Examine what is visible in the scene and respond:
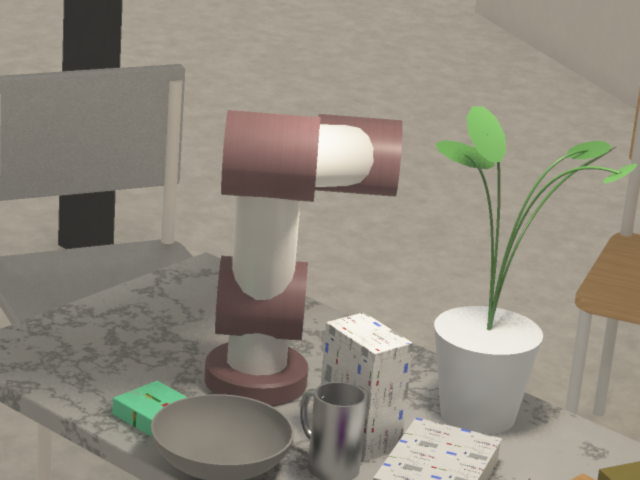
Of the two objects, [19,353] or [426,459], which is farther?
[19,353]

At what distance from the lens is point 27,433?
13.416ft

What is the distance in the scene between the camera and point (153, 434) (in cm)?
235.6

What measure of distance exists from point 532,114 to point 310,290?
1.71 meters

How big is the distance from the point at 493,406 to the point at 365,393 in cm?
21.8

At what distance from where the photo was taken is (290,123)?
92.87 inches

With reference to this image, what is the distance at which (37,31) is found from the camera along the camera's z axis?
6.74 m

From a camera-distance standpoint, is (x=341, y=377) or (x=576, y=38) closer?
(x=341, y=377)

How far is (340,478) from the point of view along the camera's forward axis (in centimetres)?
238.1

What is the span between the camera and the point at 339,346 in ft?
7.98

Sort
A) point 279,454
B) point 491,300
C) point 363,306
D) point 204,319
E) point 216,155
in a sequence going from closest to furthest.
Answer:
point 279,454
point 491,300
point 204,319
point 363,306
point 216,155

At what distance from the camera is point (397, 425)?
2.45 meters

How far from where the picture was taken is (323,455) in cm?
237.1

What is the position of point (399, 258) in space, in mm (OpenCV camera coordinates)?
(218, 51, 5120)

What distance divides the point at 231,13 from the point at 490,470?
192.01 inches

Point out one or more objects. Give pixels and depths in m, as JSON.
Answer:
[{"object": "bowl", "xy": [222, 436], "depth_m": 2.452}]

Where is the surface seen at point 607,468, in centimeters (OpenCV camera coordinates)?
(36.6, 29.1, 237.6)

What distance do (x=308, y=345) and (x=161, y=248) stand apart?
48.89 inches
